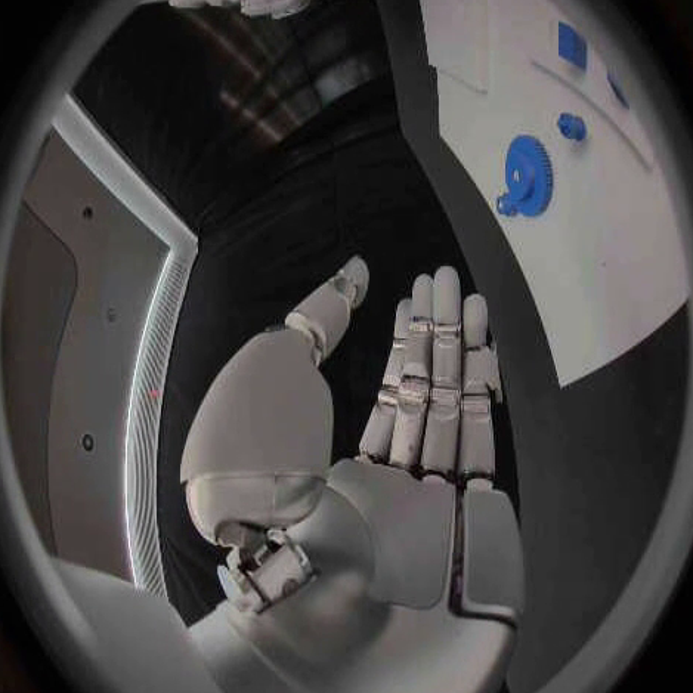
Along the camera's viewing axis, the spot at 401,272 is 0.69 meters out.
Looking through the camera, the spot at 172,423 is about 0.91 meters away.
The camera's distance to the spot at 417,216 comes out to 0.73 meters.
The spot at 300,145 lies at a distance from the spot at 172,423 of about 1.62 meters.
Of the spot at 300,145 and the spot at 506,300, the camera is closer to the spot at 506,300.
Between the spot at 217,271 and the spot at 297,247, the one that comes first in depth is the spot at 297,247.
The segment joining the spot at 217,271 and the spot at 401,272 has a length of 1.12 meters.
